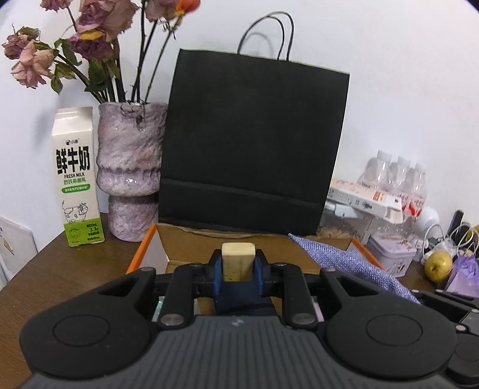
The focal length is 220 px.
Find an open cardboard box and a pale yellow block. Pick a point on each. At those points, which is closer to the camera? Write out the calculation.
Open cardboard box: at (192, 239), depth ≈ 31.9 cm
Pale yellow block: at (238, 261), depth ≈ 13.5 cm
Compare the depths: 13.5 < 31.9
Closer to the camera: pale yellow block
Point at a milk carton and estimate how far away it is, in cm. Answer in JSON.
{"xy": [78, 176], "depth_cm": 28.5}
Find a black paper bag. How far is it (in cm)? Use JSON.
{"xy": [254, 144], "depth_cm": 30.4}
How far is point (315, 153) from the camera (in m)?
0.299
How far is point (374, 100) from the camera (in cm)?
36.8
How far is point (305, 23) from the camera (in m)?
0.320
